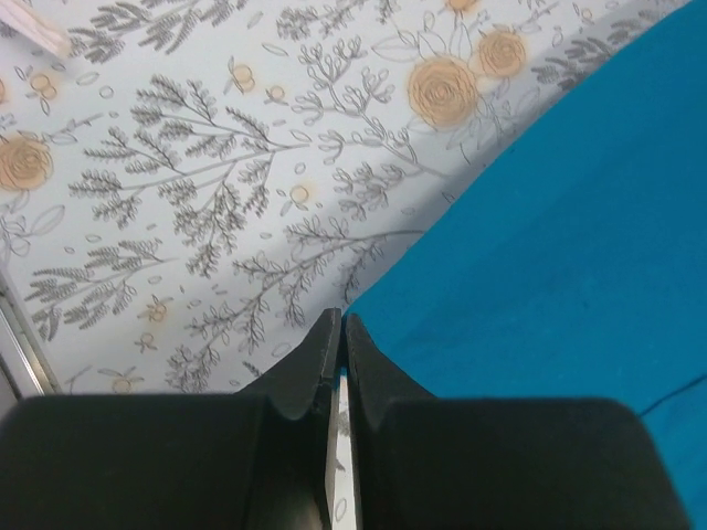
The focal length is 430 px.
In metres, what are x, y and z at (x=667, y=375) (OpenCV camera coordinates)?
(0.186, 0.062, 0.246)

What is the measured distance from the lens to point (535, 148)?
22.7cm

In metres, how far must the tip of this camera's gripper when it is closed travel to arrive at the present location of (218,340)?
0.101

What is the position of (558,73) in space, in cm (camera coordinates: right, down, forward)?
(12.1, -11.0, 24.2)

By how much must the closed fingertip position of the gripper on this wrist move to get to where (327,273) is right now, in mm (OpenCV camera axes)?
(-8, -16, 80)

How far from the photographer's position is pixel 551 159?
229 mm

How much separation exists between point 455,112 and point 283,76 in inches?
3.73

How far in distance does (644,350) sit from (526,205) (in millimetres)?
110

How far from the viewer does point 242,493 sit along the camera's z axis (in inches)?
1.16

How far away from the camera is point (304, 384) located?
0.274ft

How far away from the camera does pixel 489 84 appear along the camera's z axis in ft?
0.781

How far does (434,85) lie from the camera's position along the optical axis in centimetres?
23.5

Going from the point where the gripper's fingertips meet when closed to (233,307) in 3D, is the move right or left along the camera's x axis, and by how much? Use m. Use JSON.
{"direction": "left", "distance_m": 0.056}

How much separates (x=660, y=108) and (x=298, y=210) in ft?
0.665

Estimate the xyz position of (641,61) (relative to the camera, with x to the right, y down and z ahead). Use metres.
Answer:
(0.157, -0.110, 0.226)

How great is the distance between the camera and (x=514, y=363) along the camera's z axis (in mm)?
234

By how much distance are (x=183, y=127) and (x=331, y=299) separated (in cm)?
11.8

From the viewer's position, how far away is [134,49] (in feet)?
0.721

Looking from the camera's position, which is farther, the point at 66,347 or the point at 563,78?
the point at 563,78

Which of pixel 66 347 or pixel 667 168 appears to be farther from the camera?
pixel 667 168

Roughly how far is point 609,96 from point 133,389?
29.3cm

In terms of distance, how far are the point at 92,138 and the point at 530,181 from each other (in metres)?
0.228

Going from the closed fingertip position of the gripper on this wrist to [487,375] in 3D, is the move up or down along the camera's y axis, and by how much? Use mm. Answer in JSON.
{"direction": "down", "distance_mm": 40}

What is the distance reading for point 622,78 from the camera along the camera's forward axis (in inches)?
8.95
